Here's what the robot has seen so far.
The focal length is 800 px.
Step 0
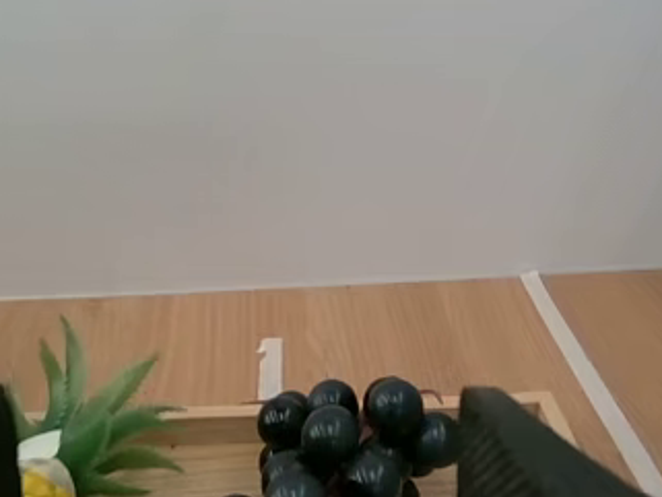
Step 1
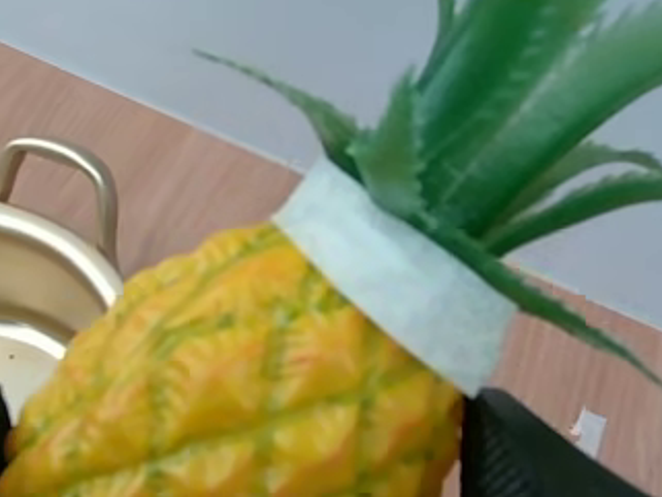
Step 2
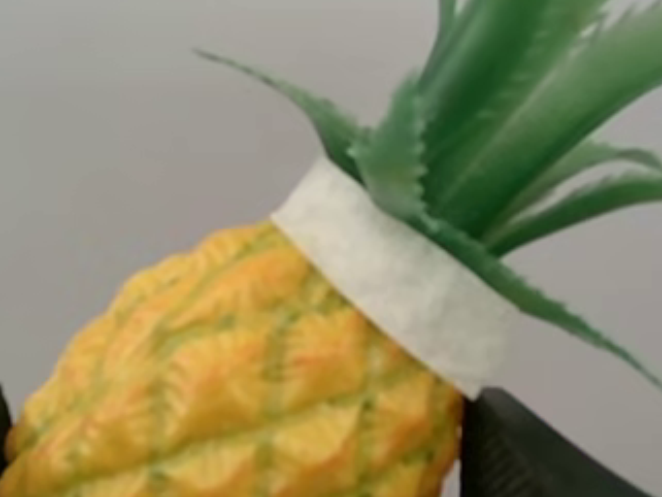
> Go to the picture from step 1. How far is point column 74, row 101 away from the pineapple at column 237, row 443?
389 millimetres
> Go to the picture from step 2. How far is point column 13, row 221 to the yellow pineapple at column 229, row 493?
201 millimetres
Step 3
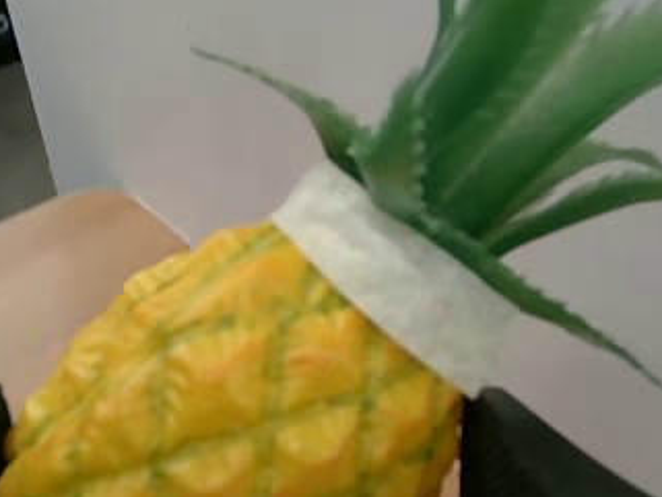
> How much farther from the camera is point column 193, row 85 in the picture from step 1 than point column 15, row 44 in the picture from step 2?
176 millimetres
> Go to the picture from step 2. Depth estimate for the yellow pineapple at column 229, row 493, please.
90 millimetres
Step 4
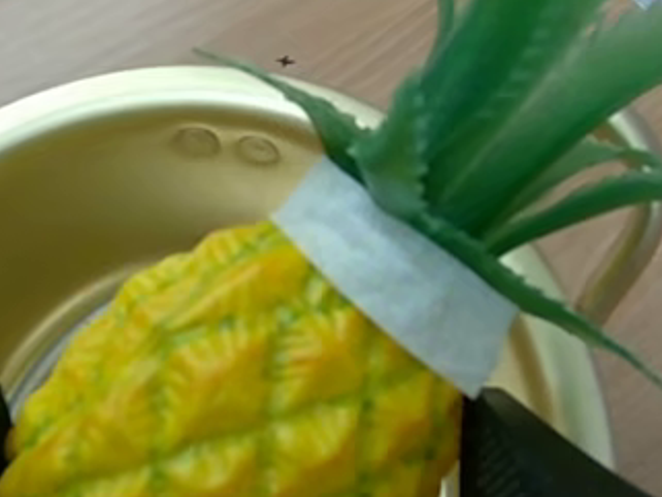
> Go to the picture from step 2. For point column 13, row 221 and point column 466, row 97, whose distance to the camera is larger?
point column 13, row 221
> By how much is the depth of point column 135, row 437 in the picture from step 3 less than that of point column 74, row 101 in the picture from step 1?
350 millimetres
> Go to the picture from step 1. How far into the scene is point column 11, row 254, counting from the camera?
322 millimetres
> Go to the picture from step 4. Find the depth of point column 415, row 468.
101 millimetres
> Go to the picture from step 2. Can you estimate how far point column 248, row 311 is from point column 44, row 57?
174 millimetres
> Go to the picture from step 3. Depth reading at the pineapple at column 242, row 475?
91 millimetres
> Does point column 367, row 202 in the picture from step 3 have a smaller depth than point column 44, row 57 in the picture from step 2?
yep
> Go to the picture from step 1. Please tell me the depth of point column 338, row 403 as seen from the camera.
95 millimetres
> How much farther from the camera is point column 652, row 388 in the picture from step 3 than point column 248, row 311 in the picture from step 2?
245 millimetres
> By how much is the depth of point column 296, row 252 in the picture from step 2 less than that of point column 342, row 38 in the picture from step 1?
234 millimetres
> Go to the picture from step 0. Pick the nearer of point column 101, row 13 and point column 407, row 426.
point column 407, row 426
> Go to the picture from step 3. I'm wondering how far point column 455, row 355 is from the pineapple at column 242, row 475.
31 millimetres
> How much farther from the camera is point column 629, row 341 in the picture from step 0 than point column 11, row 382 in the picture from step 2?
156 millimetres
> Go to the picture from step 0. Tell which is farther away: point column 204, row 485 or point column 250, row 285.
point column 250, row 285
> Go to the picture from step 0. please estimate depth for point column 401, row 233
503 millimetres
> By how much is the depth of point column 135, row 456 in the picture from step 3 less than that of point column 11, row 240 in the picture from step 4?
100 millimetres
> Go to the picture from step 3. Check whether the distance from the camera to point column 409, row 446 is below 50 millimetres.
nope
